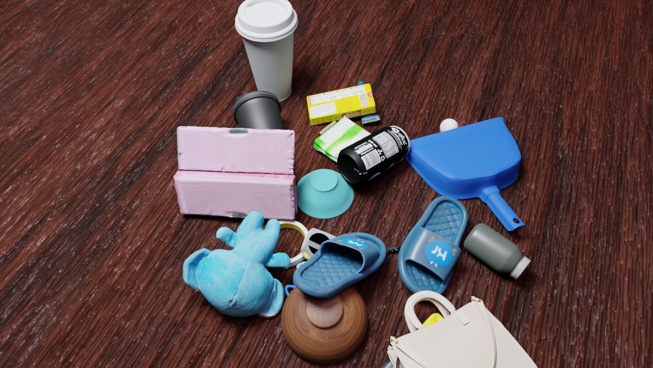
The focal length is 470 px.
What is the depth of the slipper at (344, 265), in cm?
80.0
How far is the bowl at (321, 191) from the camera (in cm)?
94.2
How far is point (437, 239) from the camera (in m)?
0.820
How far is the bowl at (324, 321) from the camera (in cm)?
77.0
